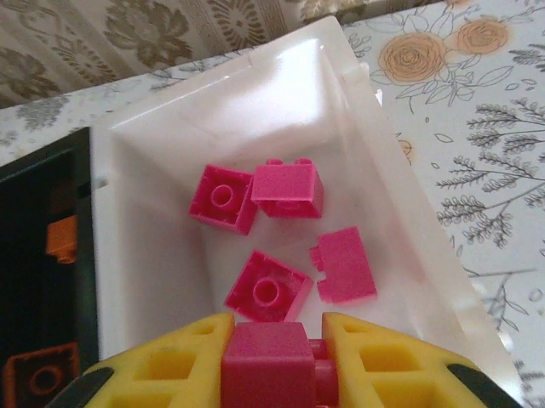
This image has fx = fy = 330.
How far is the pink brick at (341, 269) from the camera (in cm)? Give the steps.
Real size ≈ 3.0 cm
Edge pixels: (333, 233), (349, 301)
Apparent size = sqrt((349 - 333)^2 + (301 - 233)^2) = 70 px
Distance from the camera = focal length * real size / apparent size = 330 * 3.0 / 70 = 14.1 cm
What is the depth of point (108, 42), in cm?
26.5
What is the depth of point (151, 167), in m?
0.168
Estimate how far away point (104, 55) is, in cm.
27.8
